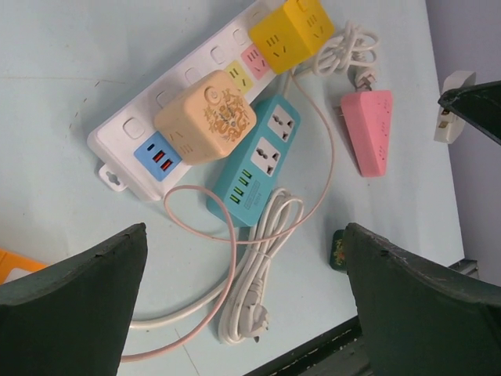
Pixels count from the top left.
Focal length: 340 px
Tell me which is closer to the gripper: the yellow cube adapter at column 290, row 35 or the white power strip. Answer: Closest is the white power strip.
lateral delta fingertips to the pink plug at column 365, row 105 Answer: I'd say 16.9 cm right.
What is the depth gap between the gripper fingertips and the pink plug, along the approach direction only? Answer: Roughly 31.3 cm.
